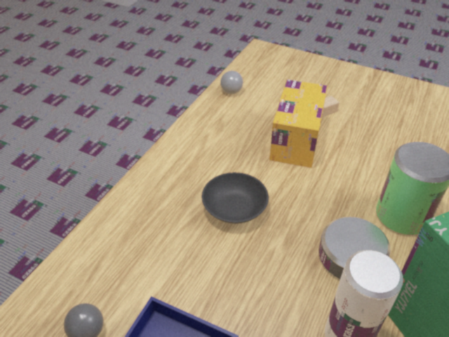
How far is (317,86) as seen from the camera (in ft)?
2.45

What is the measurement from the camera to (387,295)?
1.355 feet

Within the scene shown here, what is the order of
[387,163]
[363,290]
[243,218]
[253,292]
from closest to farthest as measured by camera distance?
1. [363,290]
2. [253,292]
3. [243,218]
4. [387,163]

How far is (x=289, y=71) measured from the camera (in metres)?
0.92

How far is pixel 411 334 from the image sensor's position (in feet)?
1.67

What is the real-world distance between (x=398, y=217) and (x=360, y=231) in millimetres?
61

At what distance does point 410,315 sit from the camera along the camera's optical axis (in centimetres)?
49.8

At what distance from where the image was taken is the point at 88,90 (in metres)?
1.92

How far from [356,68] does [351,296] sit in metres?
0.61

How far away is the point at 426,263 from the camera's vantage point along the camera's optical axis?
44.8 centimetres

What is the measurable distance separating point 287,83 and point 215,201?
0.782 ft

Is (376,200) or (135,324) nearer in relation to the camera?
(135,324)

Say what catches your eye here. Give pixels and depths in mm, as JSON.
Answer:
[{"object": "bowl", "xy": [235, 197], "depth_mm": 670}]

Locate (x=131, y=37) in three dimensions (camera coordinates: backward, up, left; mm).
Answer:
(-2244, 638, 453)

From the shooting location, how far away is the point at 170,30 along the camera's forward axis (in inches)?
90.36

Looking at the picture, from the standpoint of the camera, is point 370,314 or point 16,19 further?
point 16,19

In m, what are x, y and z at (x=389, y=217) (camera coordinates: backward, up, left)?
(-0.618, -0.066, -0.221)

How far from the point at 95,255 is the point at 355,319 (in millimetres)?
336
